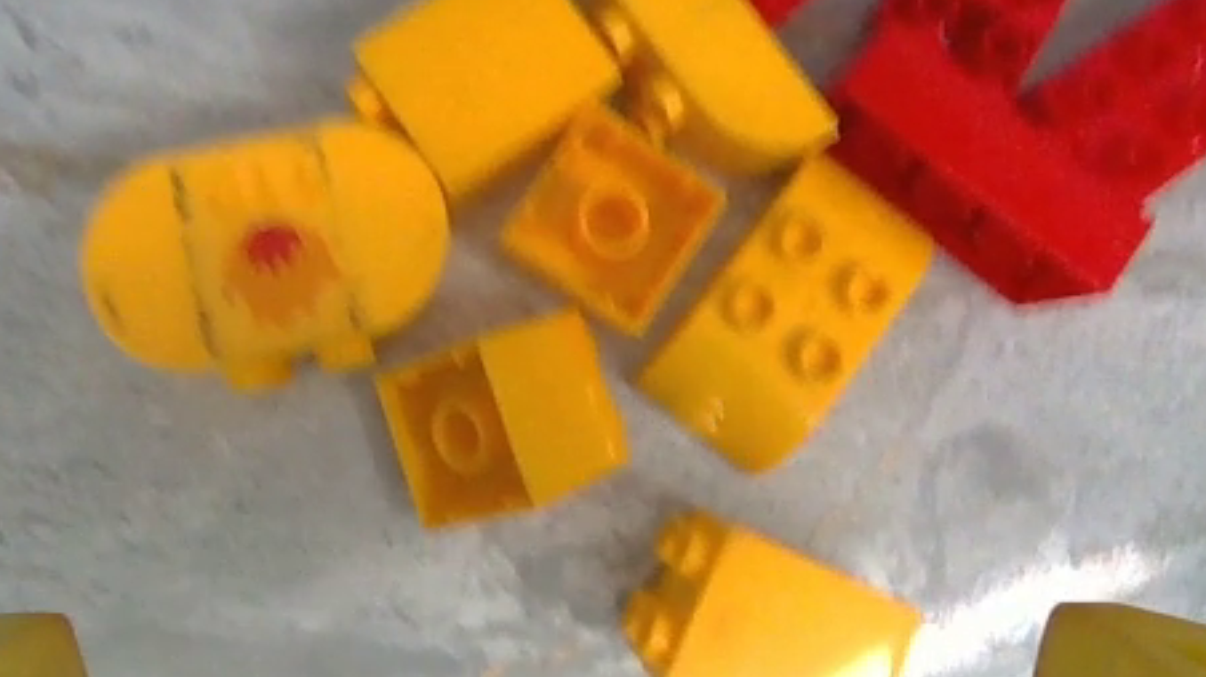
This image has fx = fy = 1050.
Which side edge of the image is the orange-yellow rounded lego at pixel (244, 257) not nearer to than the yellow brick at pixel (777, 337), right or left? right
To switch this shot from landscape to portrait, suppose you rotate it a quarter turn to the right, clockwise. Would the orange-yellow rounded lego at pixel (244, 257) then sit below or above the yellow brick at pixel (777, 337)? above
